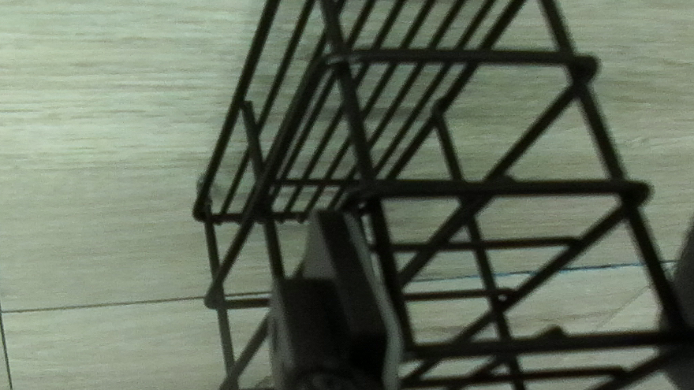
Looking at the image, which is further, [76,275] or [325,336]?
[76,275]

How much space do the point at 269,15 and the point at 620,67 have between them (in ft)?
0.403

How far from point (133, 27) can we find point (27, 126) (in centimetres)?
4.7

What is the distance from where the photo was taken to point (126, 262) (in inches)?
12.18

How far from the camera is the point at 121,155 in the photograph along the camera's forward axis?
0.256m

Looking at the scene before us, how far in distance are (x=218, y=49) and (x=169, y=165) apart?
5.2 centimetres

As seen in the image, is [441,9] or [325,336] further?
[441,9]

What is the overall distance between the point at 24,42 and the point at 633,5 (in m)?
0.167

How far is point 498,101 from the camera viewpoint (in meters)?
0.282

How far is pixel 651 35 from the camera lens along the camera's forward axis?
0.273m

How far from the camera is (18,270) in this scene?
0.296m

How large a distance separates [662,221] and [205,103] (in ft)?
0.734

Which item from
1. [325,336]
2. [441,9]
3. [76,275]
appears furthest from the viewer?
[76,275]

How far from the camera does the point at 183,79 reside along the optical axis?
0.235m

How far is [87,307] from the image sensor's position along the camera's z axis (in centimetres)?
33.1

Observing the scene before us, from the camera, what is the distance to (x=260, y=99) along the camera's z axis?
0.247 metres

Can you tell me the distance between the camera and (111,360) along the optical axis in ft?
1.242

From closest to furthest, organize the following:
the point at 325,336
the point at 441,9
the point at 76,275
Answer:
1. the point at 325,336
2. the point at 441,9
3. the point at 76,275

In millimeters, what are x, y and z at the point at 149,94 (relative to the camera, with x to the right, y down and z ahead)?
(-55, -28, 237)

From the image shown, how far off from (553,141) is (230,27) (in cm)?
13.5

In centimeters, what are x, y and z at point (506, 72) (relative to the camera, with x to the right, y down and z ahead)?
(4.6, -3.6, 27.1)

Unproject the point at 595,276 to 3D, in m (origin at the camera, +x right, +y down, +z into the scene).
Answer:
(0.112, 0.039, 0.420)
